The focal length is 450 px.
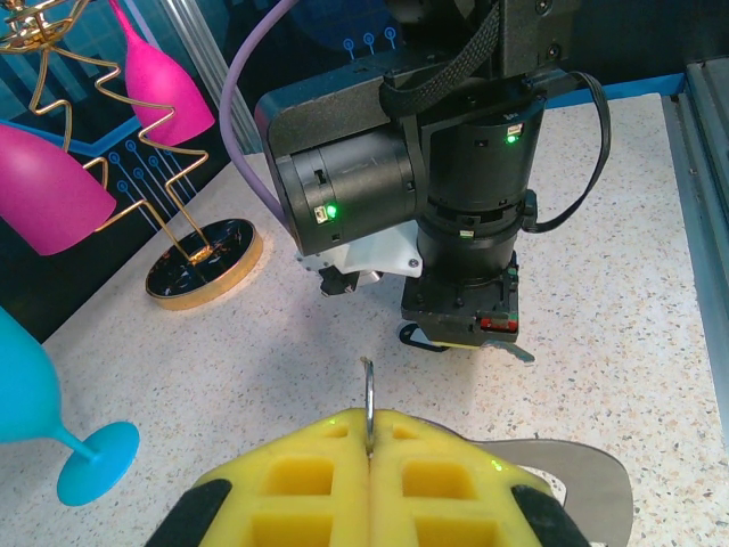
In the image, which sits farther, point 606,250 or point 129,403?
point 129,403

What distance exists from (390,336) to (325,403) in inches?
3.11

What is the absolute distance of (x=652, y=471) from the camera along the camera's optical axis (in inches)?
9.60

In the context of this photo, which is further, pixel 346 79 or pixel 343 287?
pixel 343 287

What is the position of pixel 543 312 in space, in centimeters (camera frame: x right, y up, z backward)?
(14.2, -3.2, -35.0)

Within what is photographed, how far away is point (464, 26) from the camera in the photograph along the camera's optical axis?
6.40 inches

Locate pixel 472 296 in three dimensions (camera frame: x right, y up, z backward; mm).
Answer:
(62, -14, -254)

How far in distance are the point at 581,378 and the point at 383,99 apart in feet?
0.77

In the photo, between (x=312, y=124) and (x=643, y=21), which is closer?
(x=312, y=124)

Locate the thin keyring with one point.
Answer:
(368,393)

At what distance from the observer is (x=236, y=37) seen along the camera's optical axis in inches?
30.30

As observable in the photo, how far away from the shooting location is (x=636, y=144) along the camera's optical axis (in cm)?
47.4

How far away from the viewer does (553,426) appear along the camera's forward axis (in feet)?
0.92

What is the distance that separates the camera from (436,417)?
1.024 feet

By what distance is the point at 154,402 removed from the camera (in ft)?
1.37

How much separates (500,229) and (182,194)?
681mm

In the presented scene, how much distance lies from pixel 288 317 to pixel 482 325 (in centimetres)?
24.5

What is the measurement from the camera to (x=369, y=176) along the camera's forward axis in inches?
7.12
